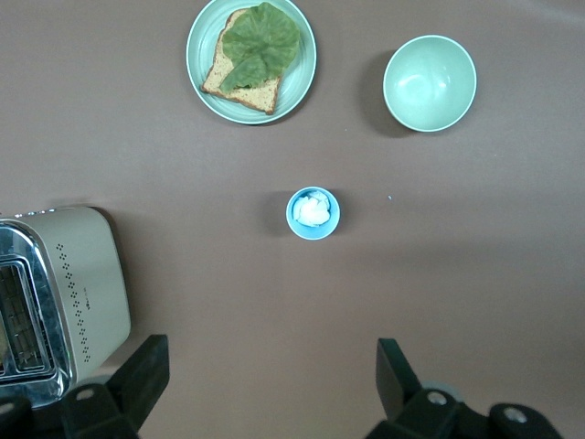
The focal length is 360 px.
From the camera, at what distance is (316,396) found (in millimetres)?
646

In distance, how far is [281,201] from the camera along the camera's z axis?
0.595m

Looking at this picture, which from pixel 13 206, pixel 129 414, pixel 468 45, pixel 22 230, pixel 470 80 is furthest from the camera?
pixel 13 206

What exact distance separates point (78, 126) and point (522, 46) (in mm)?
725

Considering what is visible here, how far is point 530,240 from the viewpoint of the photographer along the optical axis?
598mm

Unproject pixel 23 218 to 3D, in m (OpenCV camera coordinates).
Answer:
(-0.356, -0.007, 0.459)

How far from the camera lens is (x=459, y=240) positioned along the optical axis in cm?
60.0

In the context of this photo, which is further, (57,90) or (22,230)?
(57,90)

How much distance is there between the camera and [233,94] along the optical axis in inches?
21.44

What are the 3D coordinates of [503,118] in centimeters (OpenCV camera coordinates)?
(33.6, -17.0, 56.8)

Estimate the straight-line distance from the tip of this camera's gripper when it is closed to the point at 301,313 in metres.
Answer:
0.469

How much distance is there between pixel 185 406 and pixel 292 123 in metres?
0.547

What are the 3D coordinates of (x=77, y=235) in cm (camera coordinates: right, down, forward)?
(-31.2, 1.7, 50.3)

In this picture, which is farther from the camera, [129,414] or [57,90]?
[57,90]

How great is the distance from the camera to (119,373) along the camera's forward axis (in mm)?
120

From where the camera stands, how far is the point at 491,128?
57.1 centimetres

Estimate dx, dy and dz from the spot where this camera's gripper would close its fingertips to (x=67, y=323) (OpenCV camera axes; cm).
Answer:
(-28.4, 6.6, 28.8)

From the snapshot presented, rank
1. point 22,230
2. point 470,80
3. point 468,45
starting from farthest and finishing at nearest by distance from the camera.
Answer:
point 468,45 → point 470,80 → point 22,230

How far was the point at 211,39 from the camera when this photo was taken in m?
0.547

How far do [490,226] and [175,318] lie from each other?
56.7 cm

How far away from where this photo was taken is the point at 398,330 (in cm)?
62.5

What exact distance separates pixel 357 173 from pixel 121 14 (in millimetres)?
452

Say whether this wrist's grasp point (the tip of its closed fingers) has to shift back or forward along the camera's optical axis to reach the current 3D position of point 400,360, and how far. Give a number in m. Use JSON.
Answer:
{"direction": "back", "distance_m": 0.034}

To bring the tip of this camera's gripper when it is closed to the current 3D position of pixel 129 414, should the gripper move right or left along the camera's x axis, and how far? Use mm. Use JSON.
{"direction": "left", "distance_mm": 45}

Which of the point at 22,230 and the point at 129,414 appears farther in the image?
the point at 22,230

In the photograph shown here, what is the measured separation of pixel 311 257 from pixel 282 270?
54mm

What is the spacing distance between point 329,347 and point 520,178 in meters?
0.432
